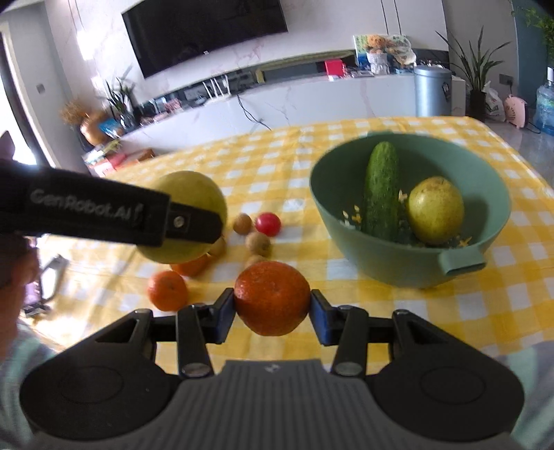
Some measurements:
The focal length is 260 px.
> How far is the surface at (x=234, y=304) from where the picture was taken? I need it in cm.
About 13.3 cm.
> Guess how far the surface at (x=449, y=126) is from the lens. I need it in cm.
About 43.8 cm.
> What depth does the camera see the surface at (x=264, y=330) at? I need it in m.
About 0.129 m.
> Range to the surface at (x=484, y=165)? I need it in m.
About 0.199 m.
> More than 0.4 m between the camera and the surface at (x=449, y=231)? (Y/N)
N.
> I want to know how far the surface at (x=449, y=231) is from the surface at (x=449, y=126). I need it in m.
About 0.395 m.
